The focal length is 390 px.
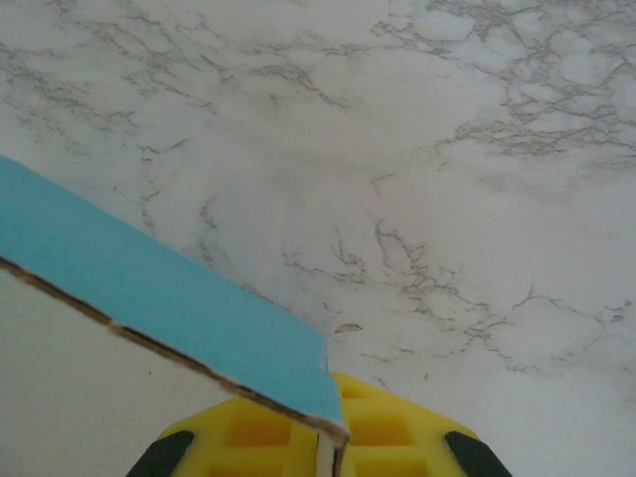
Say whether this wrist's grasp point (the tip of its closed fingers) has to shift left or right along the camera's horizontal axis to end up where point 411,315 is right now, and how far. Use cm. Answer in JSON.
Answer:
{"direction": "right", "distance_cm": 5.1}

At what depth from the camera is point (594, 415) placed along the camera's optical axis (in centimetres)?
20.4

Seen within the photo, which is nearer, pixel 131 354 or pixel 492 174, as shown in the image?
pixel 131 354

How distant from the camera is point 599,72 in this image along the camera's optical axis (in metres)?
0.249

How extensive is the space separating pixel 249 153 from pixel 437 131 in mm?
116

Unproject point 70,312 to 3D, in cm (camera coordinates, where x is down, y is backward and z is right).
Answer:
(3.9, -21.5, -13.7)

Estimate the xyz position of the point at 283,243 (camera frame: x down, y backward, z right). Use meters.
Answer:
(0.001, -0.224, -0.019)

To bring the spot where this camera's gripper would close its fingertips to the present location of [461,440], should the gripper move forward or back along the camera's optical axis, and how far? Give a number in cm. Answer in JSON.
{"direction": "back", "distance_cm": 3.2}

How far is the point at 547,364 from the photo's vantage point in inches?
8.25

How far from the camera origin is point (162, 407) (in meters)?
0.204

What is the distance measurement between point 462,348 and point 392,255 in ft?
0.205

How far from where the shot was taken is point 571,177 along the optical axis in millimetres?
233

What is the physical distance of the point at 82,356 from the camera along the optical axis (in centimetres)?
21.0

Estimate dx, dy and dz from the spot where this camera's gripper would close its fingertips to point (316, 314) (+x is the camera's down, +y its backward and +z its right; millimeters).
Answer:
(4, -122, -1)

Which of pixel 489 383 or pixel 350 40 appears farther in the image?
pixel 350 40

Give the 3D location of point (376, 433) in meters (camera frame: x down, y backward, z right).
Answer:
(0.035, -0.071, 0.011)

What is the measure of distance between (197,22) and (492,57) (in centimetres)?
19.5

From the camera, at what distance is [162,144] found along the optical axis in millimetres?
238

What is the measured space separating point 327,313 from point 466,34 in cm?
20.3

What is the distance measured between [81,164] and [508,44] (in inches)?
11.04

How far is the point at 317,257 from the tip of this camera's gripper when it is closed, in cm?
13.2

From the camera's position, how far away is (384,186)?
23.2 centimetres

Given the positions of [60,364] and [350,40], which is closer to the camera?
[60,364]

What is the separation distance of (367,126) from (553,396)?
0.600 ft

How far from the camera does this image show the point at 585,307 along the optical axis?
0.216m
